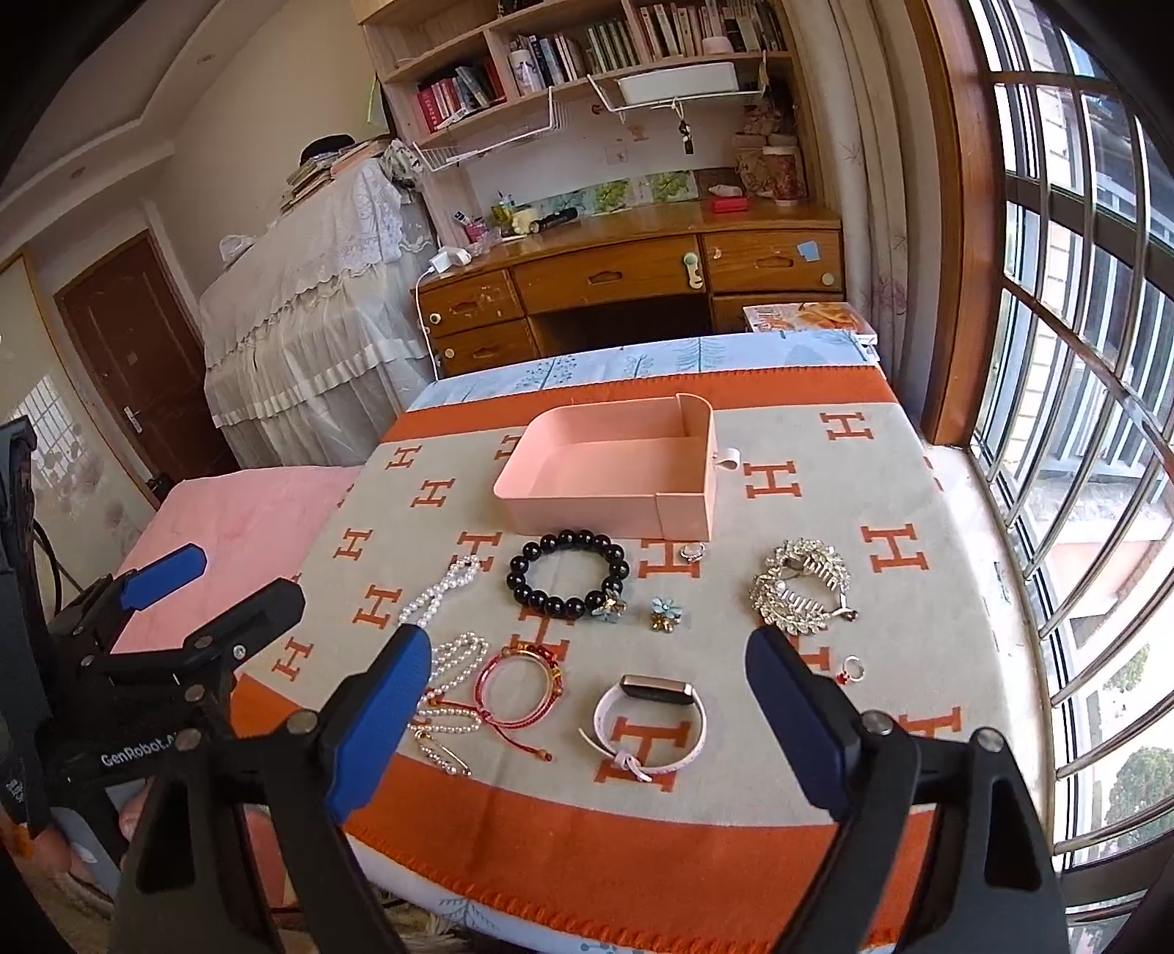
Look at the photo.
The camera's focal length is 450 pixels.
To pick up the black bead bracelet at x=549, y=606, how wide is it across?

0.088 m

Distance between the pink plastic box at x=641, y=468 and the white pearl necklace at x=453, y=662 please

0.236 m

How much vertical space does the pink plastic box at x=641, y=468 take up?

0.047 m

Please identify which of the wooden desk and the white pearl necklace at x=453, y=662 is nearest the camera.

the white pearl necklace

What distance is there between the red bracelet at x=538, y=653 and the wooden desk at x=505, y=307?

1.097 m

